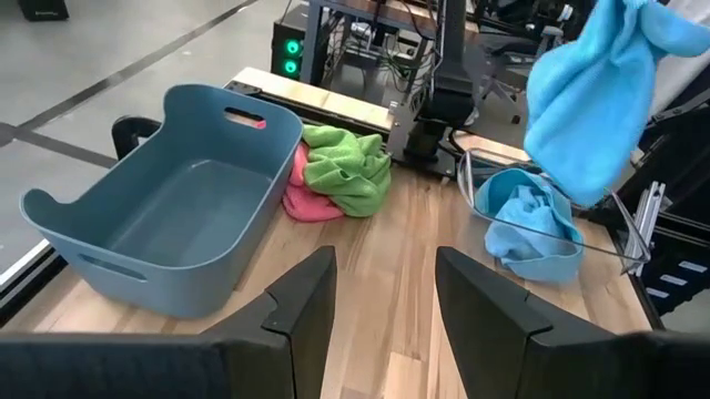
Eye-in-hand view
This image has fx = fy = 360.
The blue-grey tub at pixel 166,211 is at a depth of 46 centimetres.
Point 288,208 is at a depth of 50 centimetres.
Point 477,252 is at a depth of 53 centimetres.
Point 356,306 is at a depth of 43 centimetres.
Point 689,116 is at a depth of 50 centimetres.
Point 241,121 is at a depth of 50 centimetres.
